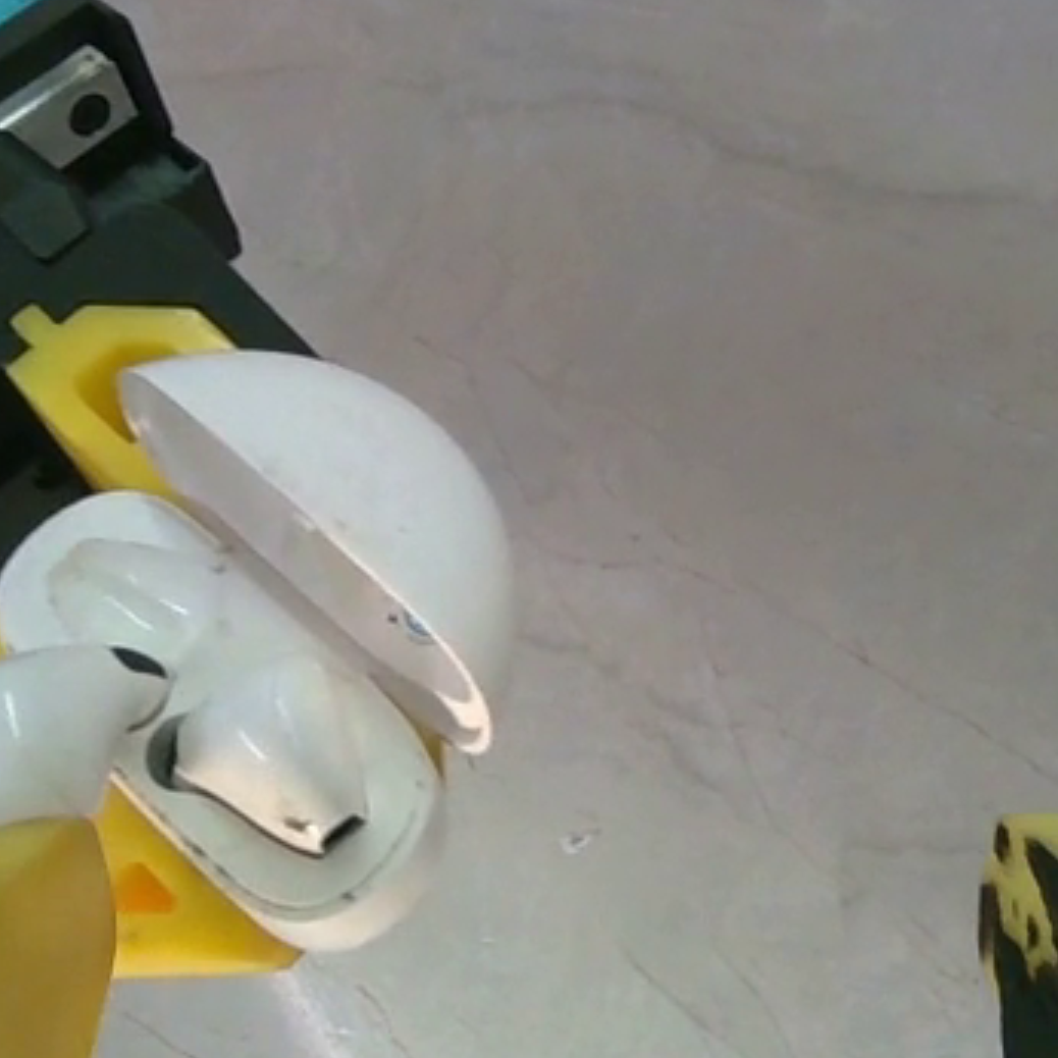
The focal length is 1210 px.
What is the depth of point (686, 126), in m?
0.430
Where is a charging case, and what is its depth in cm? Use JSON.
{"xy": [331, 536], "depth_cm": 9.6}
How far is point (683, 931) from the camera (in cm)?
30.7
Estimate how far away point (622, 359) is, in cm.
39.3
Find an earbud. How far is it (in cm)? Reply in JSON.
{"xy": [38, 720], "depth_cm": 9.5}
